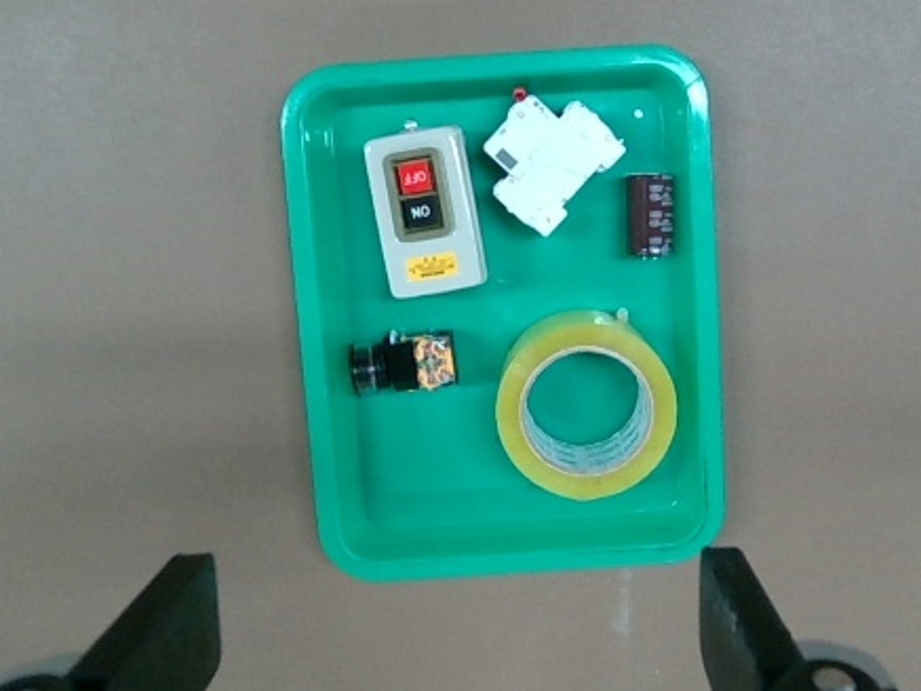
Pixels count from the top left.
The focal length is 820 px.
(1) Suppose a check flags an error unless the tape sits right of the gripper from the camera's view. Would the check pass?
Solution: Yes
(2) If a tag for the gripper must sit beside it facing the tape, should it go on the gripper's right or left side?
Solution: Right
